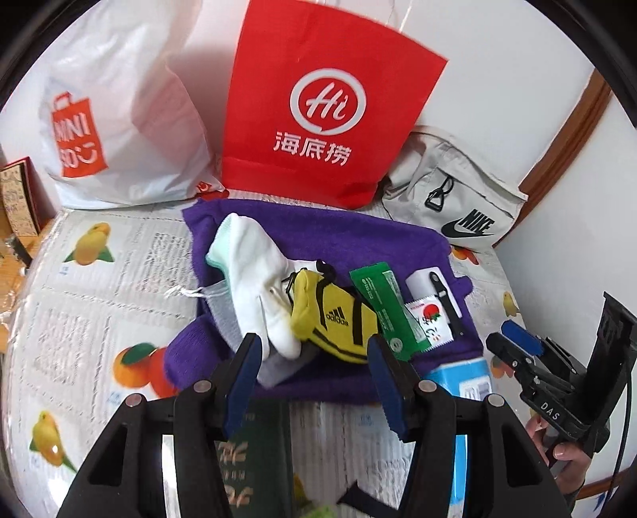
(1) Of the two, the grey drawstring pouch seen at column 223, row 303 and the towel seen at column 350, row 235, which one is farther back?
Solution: towel
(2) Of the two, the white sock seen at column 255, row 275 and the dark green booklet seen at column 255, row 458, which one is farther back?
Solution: white sock
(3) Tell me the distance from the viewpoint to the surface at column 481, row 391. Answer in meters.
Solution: 0.20
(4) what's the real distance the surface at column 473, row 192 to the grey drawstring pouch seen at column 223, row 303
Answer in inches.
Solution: 16
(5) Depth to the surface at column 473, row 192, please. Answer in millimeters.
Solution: 326
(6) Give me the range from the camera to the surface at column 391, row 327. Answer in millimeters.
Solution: 269
